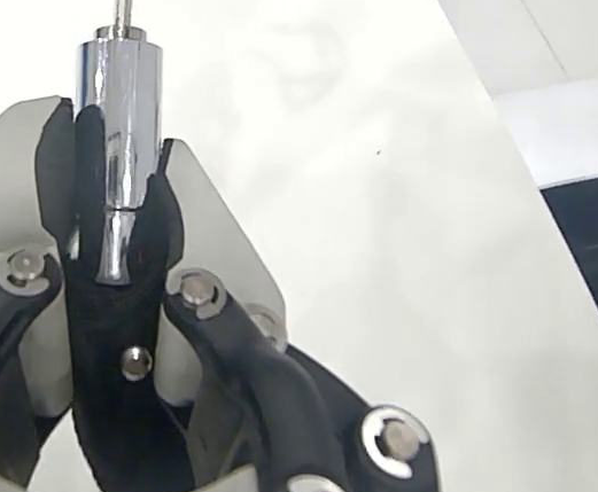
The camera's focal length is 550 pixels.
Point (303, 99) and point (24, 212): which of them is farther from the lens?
point (303, 99)
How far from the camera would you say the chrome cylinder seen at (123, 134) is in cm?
about 10.4cm
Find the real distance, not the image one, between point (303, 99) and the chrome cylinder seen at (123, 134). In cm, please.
about 25.7cm
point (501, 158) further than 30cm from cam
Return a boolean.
true
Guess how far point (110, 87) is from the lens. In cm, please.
about 10.4cm
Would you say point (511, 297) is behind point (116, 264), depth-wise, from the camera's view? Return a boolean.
true
